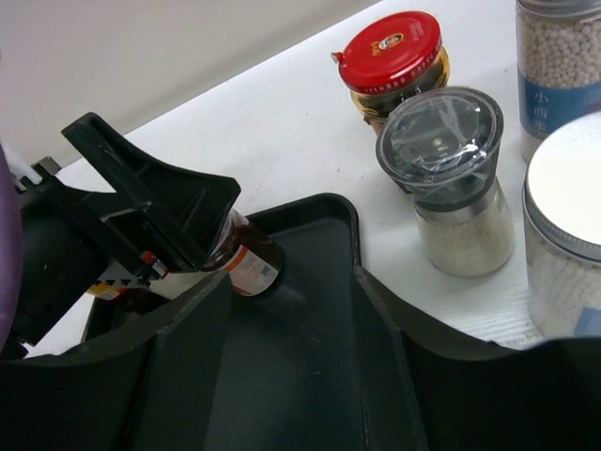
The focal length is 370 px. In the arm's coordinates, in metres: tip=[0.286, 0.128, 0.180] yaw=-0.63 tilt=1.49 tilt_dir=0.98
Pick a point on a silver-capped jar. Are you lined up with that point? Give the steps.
Silver-capped jar: at (439, 141)
Going straight down, the gripper lands at: (406, 366)
Offset right in the picture ≈ 0.068 m
Offset up in the picture ≈ 0.069 m
Picture right, in the arm's axes = (cos(yaw), sin(yaw)) = (cos(-0.63), sin(-0.63)) = (0.808, -0.589)
Picture up, in the arm's axes = (-sin(yaw), cos(yaw)) = (0.589, 0.808)
Move = offset right × picture right + offset up × picture up = 0.068 × (0.808, -0.589) + 0.069 × (0.589, 0.808) = (0.096, 0.016) m
Goal = tip + move = (0.286, 0.128) + (0.096, 0.016) = (0.382, 0.144) m
Length of the move = √(0.096² + 0.016²) = 0.097 m
Lined up (within 0.02 m)? 0.097 ≥ 0.02, so no
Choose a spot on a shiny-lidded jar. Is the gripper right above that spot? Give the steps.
Shiny-lidded jar: at (395, 60)
Going straight down, the gripper lands at: (406, 366)
Offset right in the picture ≈ 0.060 m (measured parallel to the ground, though from here the point appears left of the landing spot)
Offset up in the picture ≈ 0.139 m
Picture right, in the arm's axes = (cos(yaw), sin(yaw)) = (cos(-0.63), sin(-0.63)) = (0.808, -0.589)
Picture up, in the arm's axes = (-sin(yaw), cos(yaw)) = (0.589, 0.808)
Move = offset right × picture right + offset up × picture up = 0.060 × (0.808, -0.589) + 0.139 × (0.589, 0.808) = (0.130, 0.077) m
Goal = tip + move = (0.286, 0.128) + (0.130, 0.077) = (0.416, 0.205) m
Length of the move = √(0.130² + 0.077²) = 0.151 m
Lined up (within 0.02 m)? 0.151 ≥ 0.02, so no
